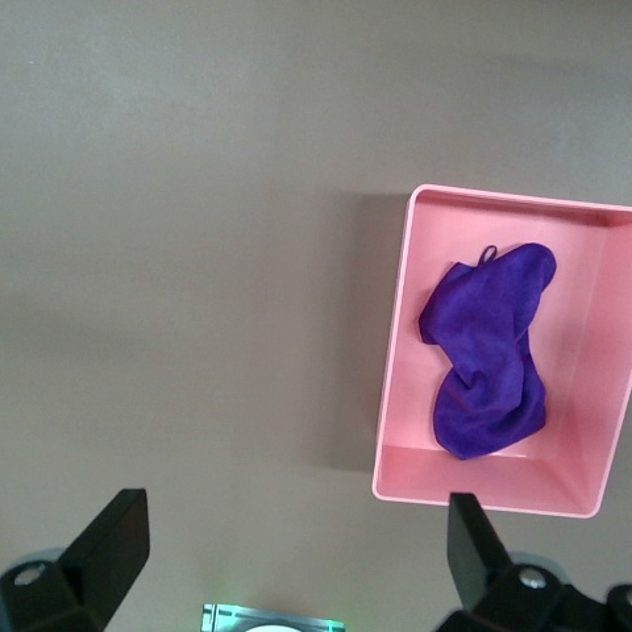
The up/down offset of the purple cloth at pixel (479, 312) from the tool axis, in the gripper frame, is 2.0cm up.
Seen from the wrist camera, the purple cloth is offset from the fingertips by 16.9cm to the right.
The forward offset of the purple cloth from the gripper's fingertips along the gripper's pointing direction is 39.2cm.
